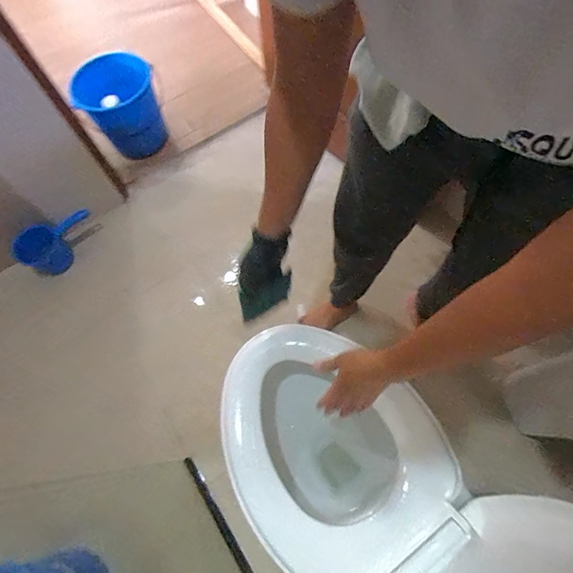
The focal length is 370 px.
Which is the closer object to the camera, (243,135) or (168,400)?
(168,400)

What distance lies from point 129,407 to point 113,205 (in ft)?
2.25

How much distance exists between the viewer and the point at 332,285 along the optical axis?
0.98 m

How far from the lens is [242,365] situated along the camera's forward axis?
2.296 feet

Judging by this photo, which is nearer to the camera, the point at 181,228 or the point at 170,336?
the point at 170,336

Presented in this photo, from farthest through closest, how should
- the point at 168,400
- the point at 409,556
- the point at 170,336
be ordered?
1. the point at 170,336
2. the point at 168,400
3. the point at 409,556

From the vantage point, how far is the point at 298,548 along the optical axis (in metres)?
0.58

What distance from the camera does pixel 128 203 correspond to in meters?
1.33

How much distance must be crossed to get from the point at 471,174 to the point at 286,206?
0.30 metres

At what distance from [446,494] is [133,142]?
1.31m

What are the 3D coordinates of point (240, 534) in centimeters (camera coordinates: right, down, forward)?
(-11.8, 63.6, 95.4)

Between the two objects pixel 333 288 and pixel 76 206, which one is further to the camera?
pixel 76 206

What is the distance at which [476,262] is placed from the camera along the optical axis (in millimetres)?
600

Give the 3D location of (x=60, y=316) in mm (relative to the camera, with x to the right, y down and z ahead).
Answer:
(-692, 92, 1136)

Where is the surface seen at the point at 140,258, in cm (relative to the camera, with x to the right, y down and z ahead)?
(-50.4, -9.8, 128.8)

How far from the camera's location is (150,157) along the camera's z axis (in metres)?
1.35

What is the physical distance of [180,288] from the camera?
1.29 m

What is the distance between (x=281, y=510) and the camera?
0.61m

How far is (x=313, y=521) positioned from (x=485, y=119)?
60.8 centimetres

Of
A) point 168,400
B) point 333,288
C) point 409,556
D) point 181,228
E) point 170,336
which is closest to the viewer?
point 409,556

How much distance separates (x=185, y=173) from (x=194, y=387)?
2.585ft

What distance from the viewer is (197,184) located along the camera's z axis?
1.40m

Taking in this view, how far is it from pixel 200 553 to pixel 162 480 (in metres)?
0.19
